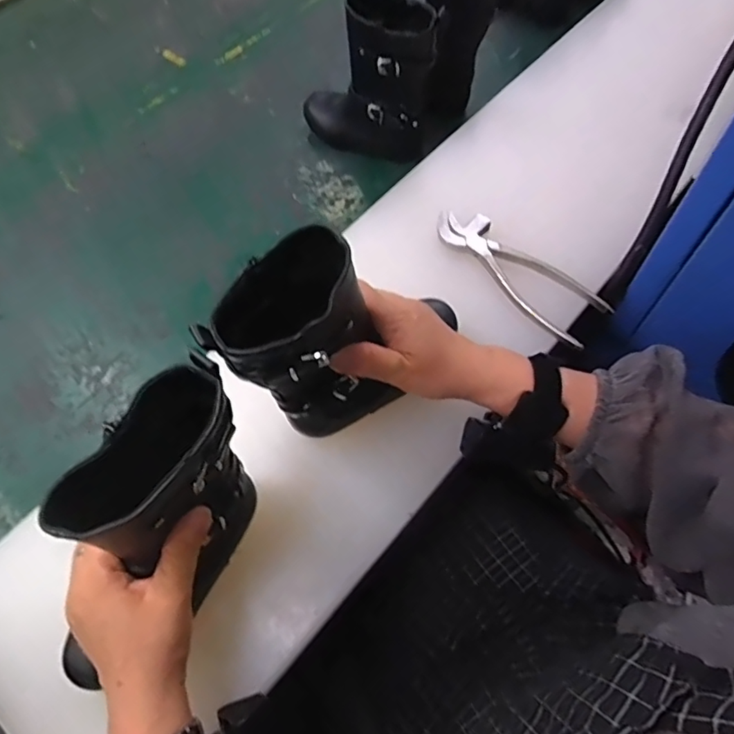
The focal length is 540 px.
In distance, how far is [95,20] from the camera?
2.929 ft

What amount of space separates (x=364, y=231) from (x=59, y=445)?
48.8cm

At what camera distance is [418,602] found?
1.780 ft

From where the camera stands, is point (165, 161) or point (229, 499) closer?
point (229, 499)

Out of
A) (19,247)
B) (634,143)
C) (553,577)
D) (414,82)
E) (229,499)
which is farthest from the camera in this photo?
(634,143)

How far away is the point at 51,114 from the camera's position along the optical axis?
774 millimetres

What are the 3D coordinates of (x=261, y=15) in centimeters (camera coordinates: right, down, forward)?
(-17.5, -58.5, 85.8)

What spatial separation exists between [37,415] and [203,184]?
0.345m

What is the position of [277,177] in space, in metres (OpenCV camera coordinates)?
(-0.120, -0.252, 0.696)

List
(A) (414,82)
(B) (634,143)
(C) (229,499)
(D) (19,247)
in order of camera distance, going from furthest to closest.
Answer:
(B) (634,143) → (D) (19,247) → (A) (414,82) → (C) (229,499)

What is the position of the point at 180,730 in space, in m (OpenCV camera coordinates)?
(-0.107, 0.208, 0.316)

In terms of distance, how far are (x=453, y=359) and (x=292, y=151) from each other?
460 millimetres

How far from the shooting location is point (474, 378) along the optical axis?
0.395 meters

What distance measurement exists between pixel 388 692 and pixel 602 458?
0.998ft

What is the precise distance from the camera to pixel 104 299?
1.971 feet

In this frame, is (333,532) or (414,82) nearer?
(333,532)

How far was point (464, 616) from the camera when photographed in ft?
1.743

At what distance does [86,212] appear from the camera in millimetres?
663

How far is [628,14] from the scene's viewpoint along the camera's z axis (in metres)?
0.831

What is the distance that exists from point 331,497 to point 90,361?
0.317m

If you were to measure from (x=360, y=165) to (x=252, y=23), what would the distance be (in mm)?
395

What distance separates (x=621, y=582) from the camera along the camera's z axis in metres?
0.541

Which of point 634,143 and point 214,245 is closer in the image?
point 214,245
